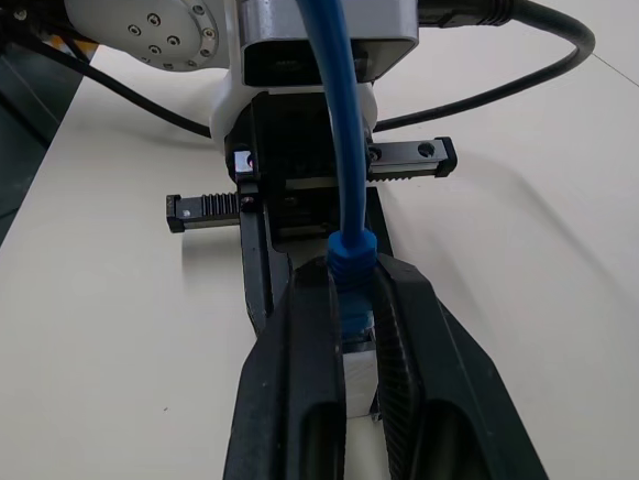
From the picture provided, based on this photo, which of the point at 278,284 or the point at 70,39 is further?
the point at 70,39

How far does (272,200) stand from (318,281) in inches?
2.46

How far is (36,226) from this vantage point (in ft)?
0.620

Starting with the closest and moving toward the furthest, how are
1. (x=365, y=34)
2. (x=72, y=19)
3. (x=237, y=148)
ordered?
1. (x=365, y=34)
2. (x=237, y=148)
3. (x=72, y=19)

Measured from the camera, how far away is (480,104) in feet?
0.749

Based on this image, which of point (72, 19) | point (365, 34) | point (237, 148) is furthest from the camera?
point (72, 19)

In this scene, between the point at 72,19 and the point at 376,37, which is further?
the point at 72,19

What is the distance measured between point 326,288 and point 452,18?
0.087 m

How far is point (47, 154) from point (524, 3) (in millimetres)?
223

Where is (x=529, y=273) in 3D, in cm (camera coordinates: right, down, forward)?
(8.8, 1.4, 18.4)

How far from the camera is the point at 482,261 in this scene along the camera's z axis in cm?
18.6

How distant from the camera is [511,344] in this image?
0.163 meters

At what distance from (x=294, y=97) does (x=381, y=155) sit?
0.130ft

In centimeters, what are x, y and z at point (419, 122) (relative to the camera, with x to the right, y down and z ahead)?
(5.3, -6.2, 23.0)

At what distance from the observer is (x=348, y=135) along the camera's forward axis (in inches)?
2.62

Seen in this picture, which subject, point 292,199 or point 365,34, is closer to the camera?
point 365,34

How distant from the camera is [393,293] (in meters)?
0.076

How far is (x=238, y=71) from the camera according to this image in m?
0.108

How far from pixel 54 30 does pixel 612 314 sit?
0.903ft

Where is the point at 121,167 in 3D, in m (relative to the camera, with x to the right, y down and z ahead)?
(-0.100, -0.036, 0.214)

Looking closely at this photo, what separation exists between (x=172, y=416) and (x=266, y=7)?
12.1 centimetres

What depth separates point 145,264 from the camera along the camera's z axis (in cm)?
17.5

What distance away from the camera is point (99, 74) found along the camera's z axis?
0.711 ft
